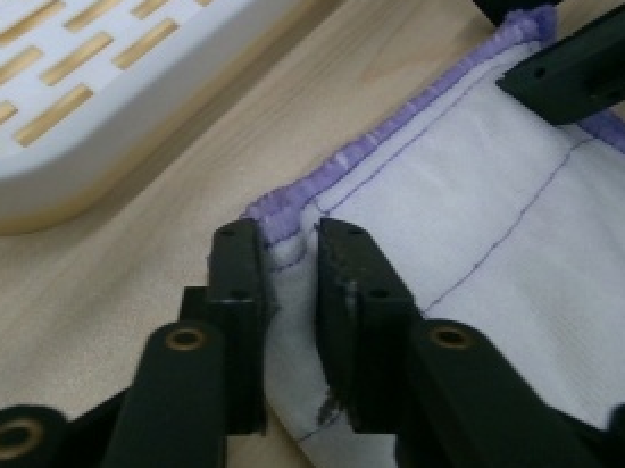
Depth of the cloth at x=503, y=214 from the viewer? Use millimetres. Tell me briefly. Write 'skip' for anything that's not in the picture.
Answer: That's 114 mm.
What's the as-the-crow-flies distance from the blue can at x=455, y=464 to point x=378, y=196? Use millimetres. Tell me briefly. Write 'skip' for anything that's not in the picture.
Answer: skip
